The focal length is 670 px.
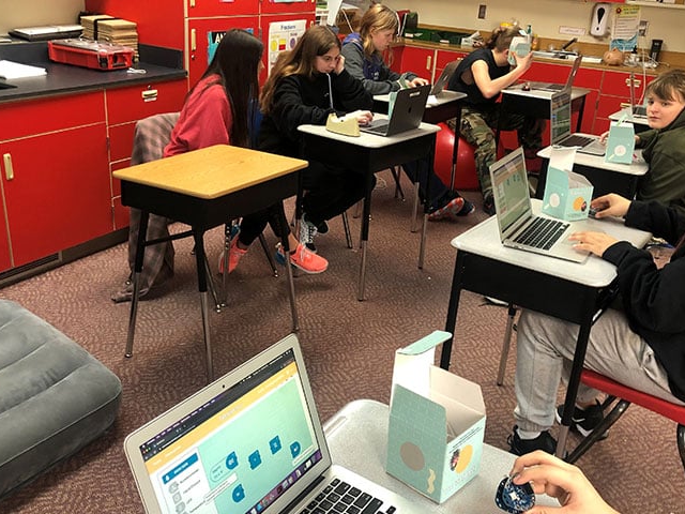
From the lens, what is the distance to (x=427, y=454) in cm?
110

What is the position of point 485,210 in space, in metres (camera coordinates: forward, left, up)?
(4.64, -1.00, 0.32)

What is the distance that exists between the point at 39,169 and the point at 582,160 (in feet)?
8.26

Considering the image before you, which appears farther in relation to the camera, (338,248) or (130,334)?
(338,248)

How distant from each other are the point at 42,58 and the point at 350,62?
179 centimetres

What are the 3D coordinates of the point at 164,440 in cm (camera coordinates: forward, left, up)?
(89, 24, -24)

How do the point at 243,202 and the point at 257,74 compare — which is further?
the point at 257,74

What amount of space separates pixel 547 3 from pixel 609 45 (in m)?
0.72

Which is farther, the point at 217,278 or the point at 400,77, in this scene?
the point at 400,77

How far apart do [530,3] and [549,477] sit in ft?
20.4

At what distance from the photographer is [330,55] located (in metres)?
3.39

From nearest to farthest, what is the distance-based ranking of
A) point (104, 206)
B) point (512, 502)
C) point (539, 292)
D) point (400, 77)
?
point (512, 502) < point (539, 292) < point (104, 206) < point (400, 77)

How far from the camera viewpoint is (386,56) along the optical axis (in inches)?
252

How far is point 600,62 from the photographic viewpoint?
5.81 m

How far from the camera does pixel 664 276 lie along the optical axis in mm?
1692

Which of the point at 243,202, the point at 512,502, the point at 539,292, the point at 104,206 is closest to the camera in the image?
the point at 512,502

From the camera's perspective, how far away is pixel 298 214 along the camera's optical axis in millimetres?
3423

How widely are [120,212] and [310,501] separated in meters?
2.91

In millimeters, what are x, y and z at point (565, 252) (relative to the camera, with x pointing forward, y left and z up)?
(1942, -655, 14)

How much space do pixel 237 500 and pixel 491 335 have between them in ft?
7.40

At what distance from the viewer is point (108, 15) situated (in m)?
3.99

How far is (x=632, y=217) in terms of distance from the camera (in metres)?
2.23

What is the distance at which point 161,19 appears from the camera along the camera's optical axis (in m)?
3.86
